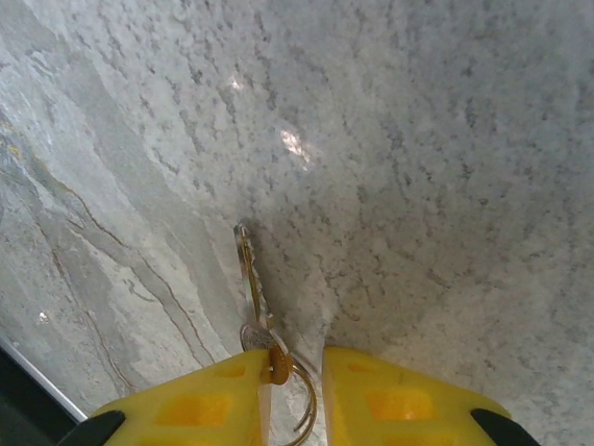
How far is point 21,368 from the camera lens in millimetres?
151

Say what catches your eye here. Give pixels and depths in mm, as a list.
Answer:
- key [248,269]: 89 mm

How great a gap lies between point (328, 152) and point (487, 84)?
27 mm

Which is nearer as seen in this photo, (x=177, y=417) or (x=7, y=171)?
(x=177, y=417)

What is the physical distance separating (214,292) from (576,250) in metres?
0.073

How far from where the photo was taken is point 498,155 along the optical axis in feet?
0.205

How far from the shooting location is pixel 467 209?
6.8 centimetres

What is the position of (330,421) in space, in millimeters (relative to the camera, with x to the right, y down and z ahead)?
(7, 39, 80)

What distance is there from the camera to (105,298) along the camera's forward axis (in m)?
0.113

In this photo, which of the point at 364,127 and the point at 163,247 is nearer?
the point at 364,127

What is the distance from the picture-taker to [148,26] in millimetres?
73

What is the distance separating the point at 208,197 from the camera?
85 mm

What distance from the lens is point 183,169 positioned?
8.4 centimetres

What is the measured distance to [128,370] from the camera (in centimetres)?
12.5

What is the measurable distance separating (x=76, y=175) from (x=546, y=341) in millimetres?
105

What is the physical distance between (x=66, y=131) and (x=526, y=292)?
0.328 feet

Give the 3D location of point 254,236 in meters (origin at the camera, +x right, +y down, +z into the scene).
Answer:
(-0.009, 0.003, 0.085)
